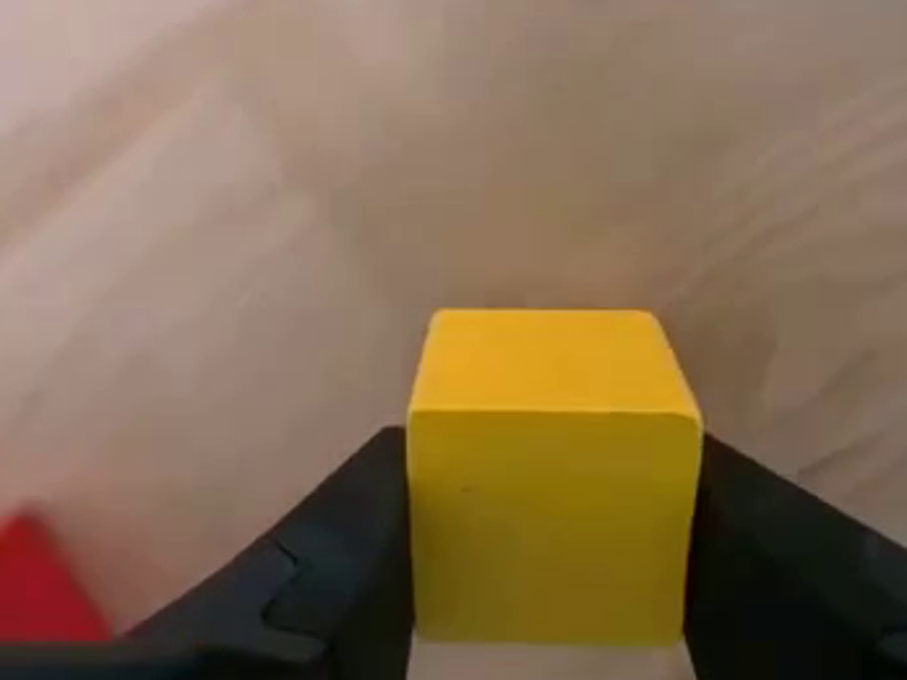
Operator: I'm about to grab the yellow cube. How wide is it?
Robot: 2.9 centimetres.
